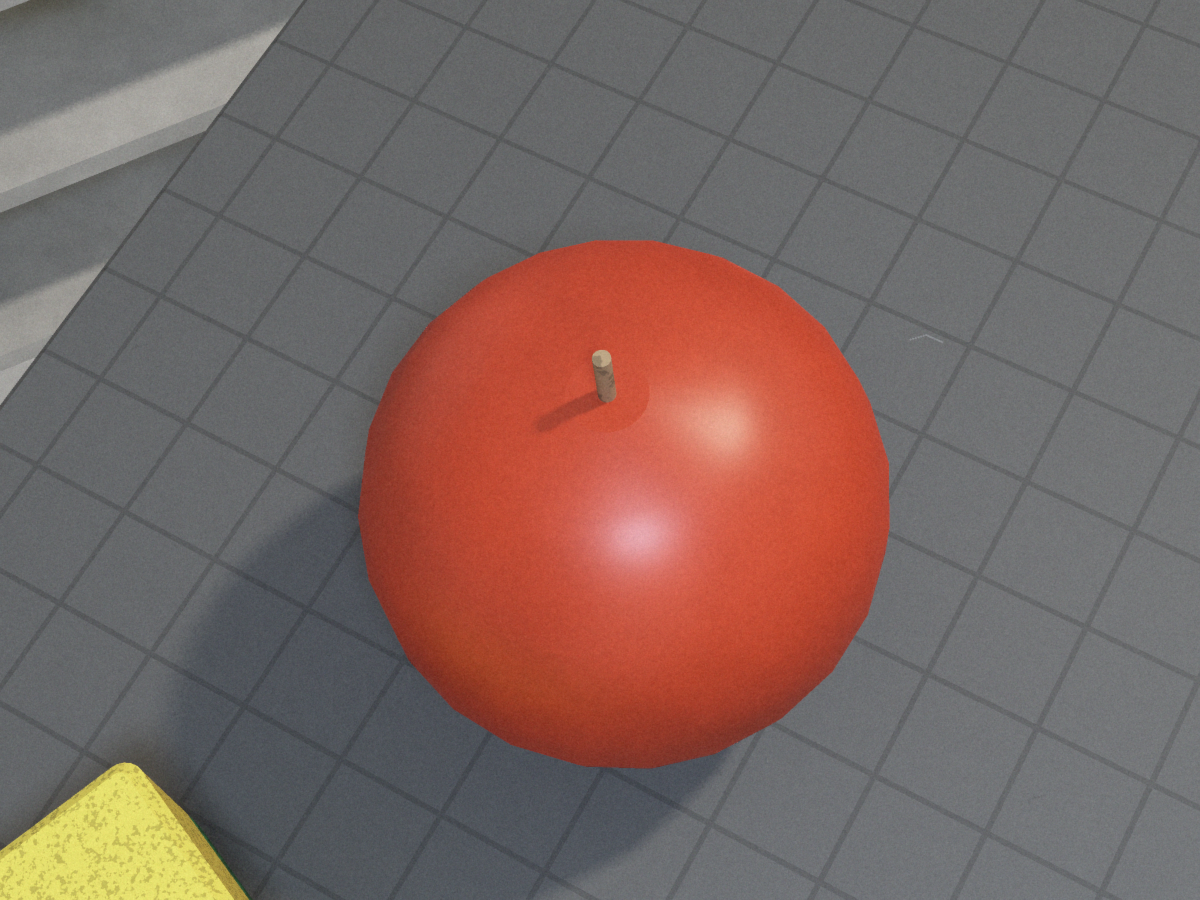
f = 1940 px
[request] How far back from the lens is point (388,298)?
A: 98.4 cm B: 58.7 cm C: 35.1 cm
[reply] C
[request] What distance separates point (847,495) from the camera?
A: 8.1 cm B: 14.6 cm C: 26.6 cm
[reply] C
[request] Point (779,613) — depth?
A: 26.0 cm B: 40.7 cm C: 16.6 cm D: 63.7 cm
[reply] A
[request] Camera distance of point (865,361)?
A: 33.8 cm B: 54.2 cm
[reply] A
